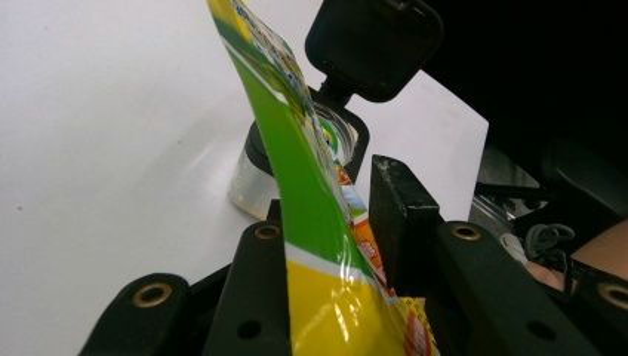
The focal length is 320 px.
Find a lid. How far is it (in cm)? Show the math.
Location: (373, 37)
Edge pixels: (307, 52), (433, 52)
Span in pixels = 433 - 307 = 126 px
Actual span ≈ 8.1 cm
Distance = focal length × actual span / span in pixels = 320 × 8.1 / 126 = 20.6 cm
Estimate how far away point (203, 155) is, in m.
0.263
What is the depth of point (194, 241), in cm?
22.9
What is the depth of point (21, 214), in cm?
19.7
